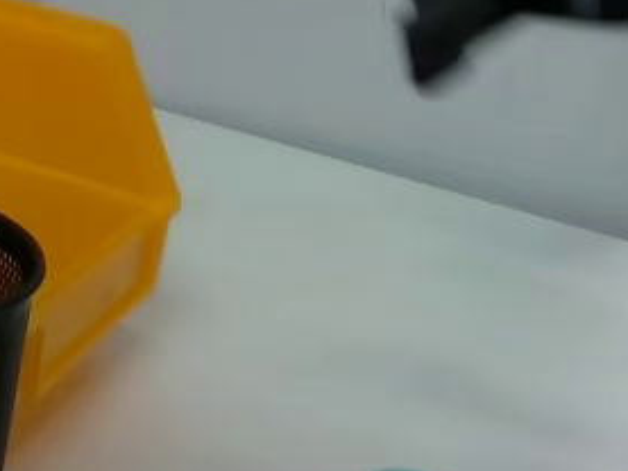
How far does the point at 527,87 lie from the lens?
82.0 cm

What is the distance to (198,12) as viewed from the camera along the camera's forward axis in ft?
2.805

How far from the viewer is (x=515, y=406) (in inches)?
22.15

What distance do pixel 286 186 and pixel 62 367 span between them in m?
0.335

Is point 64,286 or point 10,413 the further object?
point 64,286

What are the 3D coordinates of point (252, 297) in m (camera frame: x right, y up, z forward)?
(-0.027, -0.028, 0.607)

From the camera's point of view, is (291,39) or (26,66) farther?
(291,39)

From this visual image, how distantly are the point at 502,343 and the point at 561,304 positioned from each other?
0.073 meters

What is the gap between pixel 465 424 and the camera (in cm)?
53.7

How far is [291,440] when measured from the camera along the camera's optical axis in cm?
49.3

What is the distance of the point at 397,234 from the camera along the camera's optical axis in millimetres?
731

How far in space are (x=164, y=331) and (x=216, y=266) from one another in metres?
0.083

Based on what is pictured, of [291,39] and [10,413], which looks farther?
[291,39]

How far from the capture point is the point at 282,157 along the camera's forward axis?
0.817 metres

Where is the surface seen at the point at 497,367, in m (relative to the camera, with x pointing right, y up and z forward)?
(0.077, -0.056, 0.593)

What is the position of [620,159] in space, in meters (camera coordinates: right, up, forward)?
(0.178, 0.044, 0.820)

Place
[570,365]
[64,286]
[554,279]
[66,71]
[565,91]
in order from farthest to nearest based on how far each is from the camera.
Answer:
[565,91] > [554,279] > [570,365] > [66,71] > [64,286]

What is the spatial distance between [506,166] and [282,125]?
140mm

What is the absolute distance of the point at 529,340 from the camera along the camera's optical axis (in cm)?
63.0

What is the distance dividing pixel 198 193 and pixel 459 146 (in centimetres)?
19.1

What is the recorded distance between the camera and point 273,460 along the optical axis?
477 millimetres

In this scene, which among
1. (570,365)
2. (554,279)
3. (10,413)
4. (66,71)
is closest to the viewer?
(10,413)
